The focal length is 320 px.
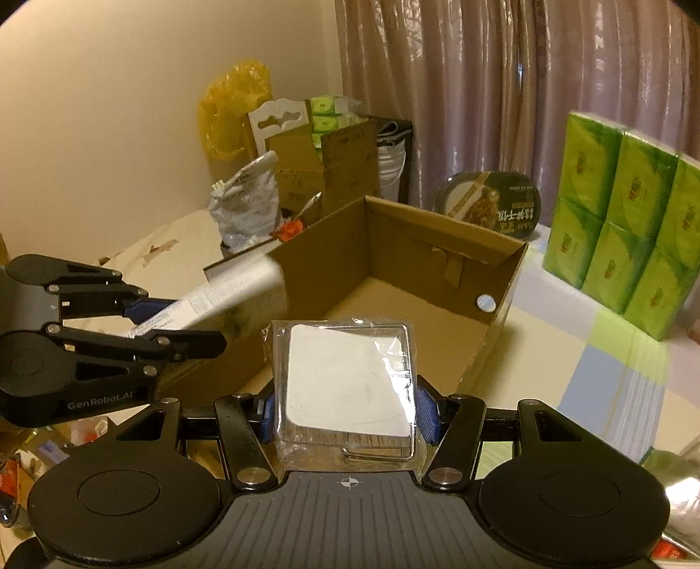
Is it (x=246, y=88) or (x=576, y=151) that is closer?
(x=576, y=151)

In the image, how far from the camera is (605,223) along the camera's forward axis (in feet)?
1.007

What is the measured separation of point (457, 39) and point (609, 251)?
1.156 meters

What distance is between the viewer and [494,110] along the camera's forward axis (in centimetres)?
103.9

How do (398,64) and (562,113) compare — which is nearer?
(562,113)

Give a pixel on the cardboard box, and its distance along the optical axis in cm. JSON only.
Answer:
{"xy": [442, 258], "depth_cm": 33.7}

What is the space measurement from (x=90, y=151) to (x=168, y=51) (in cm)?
48.8

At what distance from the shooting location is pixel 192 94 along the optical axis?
1021 millimetres

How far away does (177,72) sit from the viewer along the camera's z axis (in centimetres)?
92.5

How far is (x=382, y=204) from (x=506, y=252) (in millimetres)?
138

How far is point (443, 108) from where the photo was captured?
120.5 cm

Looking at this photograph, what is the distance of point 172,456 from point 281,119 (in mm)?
1327

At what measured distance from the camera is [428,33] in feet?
3.323

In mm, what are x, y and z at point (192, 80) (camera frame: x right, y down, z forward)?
(-626, -894, 988)

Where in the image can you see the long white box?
[228, 288]

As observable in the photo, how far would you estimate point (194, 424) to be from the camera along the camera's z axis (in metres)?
0.081

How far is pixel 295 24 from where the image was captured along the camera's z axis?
1137mm

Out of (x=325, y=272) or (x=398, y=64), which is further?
(x=398, y=64)

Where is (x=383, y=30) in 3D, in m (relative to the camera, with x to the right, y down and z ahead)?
(0.164, -1.270, 1.139)
